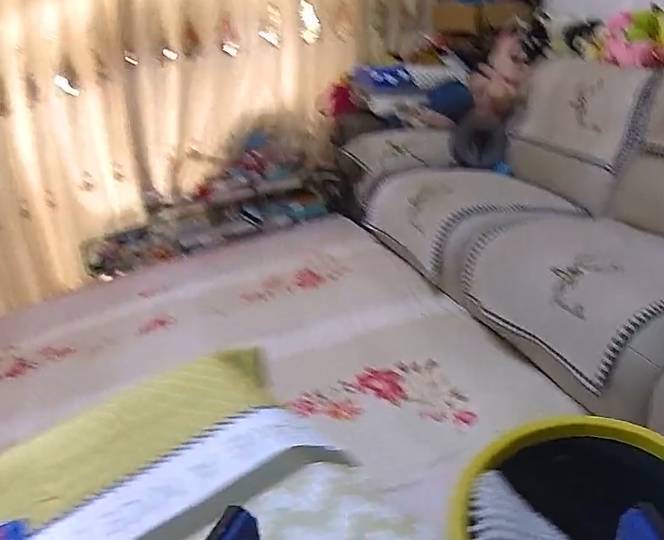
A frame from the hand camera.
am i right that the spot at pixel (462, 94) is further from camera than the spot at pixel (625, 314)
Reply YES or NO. YES
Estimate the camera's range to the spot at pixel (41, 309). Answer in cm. 220.0 centimeters
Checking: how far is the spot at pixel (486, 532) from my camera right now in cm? 31.1 centimeters
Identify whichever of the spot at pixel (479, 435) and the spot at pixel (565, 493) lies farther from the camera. the spot at pixel (479, 435)
